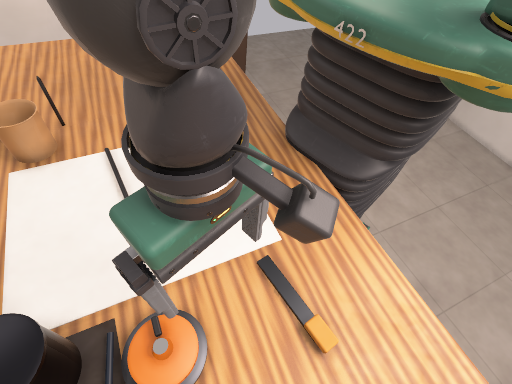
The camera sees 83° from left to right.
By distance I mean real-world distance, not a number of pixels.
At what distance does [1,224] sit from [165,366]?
414mm

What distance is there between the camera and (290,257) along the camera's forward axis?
1.775 ft

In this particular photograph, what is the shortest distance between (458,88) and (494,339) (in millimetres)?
1340

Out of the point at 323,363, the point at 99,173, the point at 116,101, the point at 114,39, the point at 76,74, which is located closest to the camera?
the point at 114,39

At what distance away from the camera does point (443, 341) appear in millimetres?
471

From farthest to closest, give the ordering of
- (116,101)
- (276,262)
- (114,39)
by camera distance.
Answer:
1. (116,101)
2. (276,262)
3. (114,39)

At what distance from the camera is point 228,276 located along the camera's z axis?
1.667 ft

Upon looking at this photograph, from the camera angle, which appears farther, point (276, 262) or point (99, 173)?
point (99, 173)

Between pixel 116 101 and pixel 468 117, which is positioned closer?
pixel 116 101

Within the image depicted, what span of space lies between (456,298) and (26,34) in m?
2.376

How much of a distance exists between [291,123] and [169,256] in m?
0.618

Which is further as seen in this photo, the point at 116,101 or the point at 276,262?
the point at 116,101

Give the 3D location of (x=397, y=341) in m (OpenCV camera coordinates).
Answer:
(0.228, 0.240, 0.465)

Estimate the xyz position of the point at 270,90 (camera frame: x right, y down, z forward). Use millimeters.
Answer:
(115, -805, 2295)

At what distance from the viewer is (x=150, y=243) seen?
16.9 cm

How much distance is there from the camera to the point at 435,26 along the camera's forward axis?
406mm

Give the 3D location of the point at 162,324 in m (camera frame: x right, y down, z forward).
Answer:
(-0.137, 0.194, 0.424)

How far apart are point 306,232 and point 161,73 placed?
96 millimetres

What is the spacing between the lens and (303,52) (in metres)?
2.741

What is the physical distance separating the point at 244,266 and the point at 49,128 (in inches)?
23.07

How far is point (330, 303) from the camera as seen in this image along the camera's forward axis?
49.4 cm

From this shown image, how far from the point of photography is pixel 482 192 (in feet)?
5.880

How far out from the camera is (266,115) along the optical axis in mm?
803
